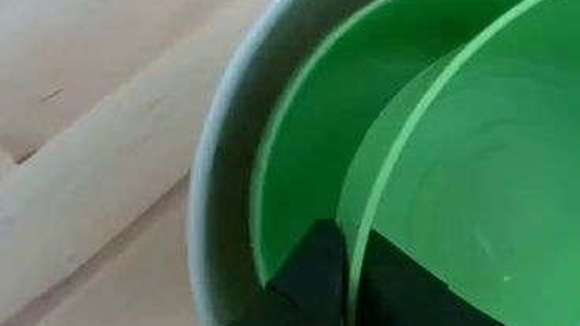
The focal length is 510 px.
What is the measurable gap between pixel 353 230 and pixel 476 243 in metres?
0.056

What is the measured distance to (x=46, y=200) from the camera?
0.558 ft

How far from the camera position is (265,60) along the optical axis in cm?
14.0

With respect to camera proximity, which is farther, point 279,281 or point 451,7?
point 451,7

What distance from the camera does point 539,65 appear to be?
0.126 metres

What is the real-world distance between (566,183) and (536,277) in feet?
0.088

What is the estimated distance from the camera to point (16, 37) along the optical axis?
16.9cm

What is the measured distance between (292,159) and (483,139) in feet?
0.165

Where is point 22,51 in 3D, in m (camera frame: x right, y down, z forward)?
(-0.089, -0.037, 0.169)

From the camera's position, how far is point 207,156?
0.445 feet

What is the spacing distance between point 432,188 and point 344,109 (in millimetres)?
37

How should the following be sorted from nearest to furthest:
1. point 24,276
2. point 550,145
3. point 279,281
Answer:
point 279,281 → point 550,145 → point 24,276

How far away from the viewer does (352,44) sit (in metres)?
0.144

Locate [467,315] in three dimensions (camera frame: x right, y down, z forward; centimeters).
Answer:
(2.3, 2.0, 6.6)

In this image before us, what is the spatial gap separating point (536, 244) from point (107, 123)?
0.139 m

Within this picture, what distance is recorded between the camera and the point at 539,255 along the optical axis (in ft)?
0.451

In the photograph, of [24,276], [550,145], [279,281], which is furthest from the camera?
[24,276]

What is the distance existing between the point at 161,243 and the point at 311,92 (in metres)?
0.078

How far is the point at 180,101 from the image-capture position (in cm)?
17.9

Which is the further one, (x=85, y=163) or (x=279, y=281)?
(x=85, y=163)

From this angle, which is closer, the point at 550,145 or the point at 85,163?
the point at 550,145

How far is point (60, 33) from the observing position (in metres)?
0.171

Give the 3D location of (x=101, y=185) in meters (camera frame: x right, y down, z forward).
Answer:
(-0.064, 0.007, 0.174)
